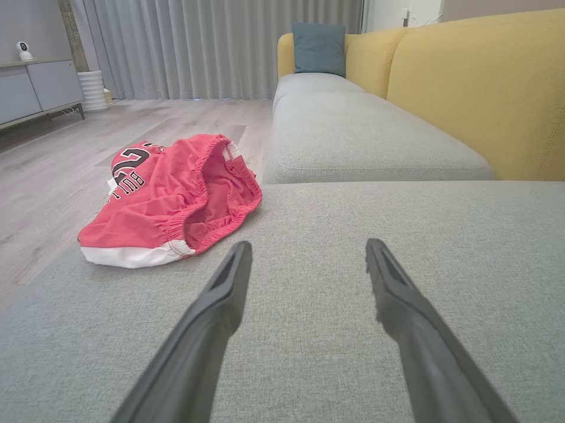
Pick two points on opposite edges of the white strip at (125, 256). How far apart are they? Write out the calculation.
Real size ~ 10.8 cm
Edges: (87, 259), (195, 251)
Size in pixels = sqrt((195 - 87)**2 + (259 - 251)**2) = 108 px
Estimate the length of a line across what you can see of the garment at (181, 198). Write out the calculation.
Real size ~ 18.9 cm
Edges: (101, 210), (259, 188)
Size in pixels = sqrt((259 - 101)**2 + (210 - 188)**2) = 160 px
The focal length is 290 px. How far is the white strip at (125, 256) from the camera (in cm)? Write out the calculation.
Distance = focal length * real size / size in pixels = 290 * 10.8 / 108 = 29.0 cm
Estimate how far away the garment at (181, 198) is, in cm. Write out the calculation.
Distance = focal length * real size / size in pixels = 290 * 18.9 / 160 = 34.3 cm
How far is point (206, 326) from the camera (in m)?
0.072
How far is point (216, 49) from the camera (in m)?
3.283
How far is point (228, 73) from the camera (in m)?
3.420
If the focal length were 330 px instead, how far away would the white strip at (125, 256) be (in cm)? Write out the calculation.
Distance = focal length * real size / size in pixels = 330 * 10.8 / 108 = 33.0 cm
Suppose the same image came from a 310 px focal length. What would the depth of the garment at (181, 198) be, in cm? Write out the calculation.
Distance = focal length * real size / size in pixels = 310 * 18.9 / 160 = 36.6 cm
